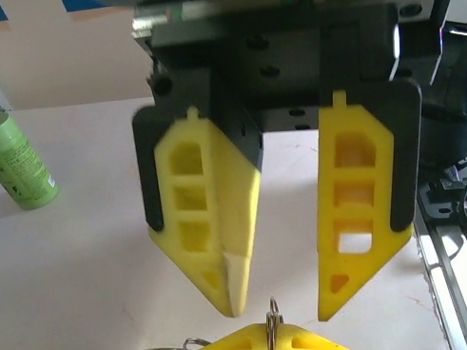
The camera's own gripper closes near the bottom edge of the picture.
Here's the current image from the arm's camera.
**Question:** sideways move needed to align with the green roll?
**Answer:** Looks like 28.5 cm to the left.

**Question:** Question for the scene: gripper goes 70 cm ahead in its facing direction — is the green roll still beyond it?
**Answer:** no

